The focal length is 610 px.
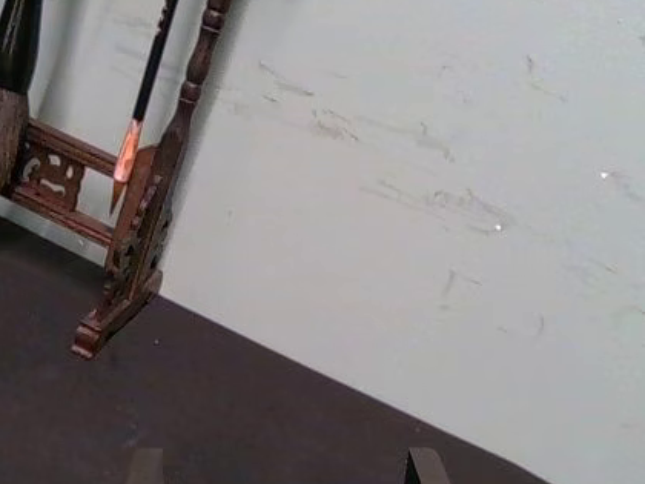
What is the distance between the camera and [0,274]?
38.1 centimetres

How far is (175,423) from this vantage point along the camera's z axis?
32.6cm

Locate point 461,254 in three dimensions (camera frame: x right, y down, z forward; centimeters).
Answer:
(8.5, 0.8, 38.7)

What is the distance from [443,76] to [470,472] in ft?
0.810

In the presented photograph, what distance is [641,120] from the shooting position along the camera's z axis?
0.346m

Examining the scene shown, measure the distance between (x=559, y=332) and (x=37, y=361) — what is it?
12.38 inches

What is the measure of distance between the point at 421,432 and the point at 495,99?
218 mm

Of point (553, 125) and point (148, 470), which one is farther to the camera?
point (553, 125)

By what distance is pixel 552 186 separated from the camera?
0.364 metres

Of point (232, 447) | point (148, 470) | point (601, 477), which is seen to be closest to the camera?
point (148, 470)

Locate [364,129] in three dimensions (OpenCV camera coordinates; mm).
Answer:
(25, -68, 376)

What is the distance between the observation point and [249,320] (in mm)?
429

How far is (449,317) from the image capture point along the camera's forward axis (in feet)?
1.312

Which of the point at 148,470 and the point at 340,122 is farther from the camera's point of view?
the point at 340,122

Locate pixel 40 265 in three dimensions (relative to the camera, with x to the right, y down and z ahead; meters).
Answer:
(-0.199, 0.016, 0.409)

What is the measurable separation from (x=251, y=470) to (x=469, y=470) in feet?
0.507

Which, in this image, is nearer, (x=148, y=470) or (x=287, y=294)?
(x=148, y=470)

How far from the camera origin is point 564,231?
371mm

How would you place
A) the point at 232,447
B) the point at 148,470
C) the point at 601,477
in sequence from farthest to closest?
the point at 601,477
the point at 232,447
the point at 148,470

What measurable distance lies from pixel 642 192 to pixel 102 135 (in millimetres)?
339

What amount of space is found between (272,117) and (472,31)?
0.409ft

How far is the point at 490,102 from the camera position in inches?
14.08

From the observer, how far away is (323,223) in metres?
0.398
